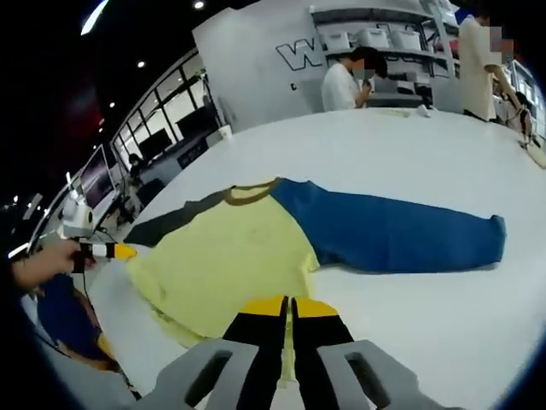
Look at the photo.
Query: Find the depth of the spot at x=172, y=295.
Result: 15 centimeters
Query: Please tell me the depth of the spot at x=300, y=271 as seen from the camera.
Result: 14 centimeters
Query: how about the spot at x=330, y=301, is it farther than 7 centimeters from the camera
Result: yes
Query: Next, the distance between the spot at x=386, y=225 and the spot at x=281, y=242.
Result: 10 centimeters
